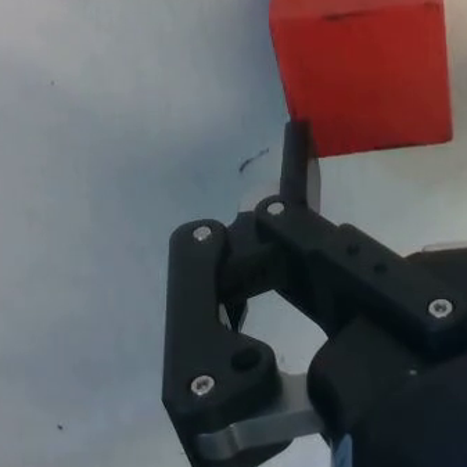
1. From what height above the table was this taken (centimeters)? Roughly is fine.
26 centimeters
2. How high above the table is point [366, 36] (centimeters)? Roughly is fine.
5 centimeters
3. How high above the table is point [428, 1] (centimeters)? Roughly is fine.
5 centimeters
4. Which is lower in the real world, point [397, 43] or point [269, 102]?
point [269, 102]
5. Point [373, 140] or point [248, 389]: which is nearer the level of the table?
point [373, 140]
